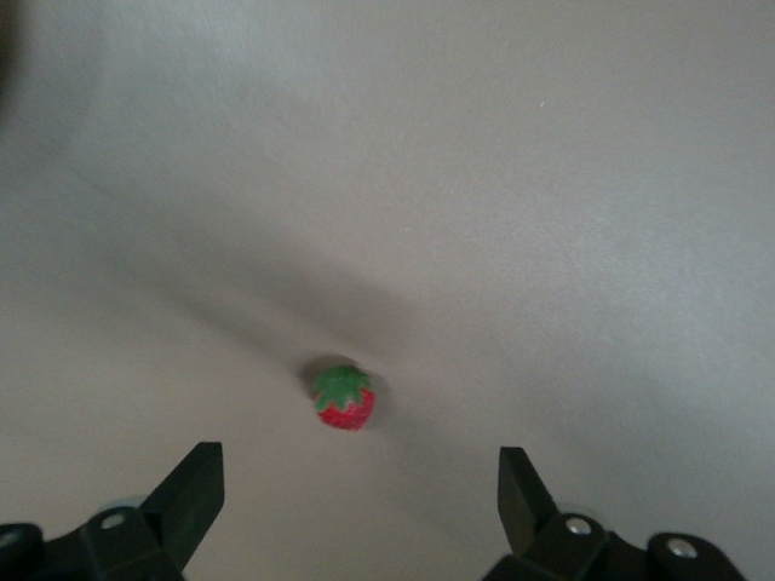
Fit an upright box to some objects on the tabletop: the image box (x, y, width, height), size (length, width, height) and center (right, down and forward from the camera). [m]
red toy strawberry: [314, 364, 60, 67], [0.029, 0.028, 0.022], [-0.021, 0.053, 0.239] m

